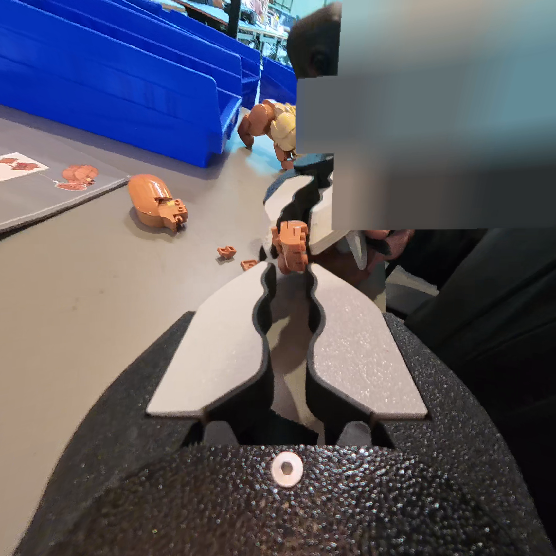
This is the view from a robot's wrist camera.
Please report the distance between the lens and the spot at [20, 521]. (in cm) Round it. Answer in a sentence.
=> The photo places the spot at [20, 521] at a depth of 11 centimeters.
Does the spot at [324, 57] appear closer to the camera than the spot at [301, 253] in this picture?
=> no
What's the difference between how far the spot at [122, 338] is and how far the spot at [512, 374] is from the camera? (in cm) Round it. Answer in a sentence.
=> The additional distance from the camera to the spot at [122, 338], beyond the spot at [512, 374], is 4 centimeters.
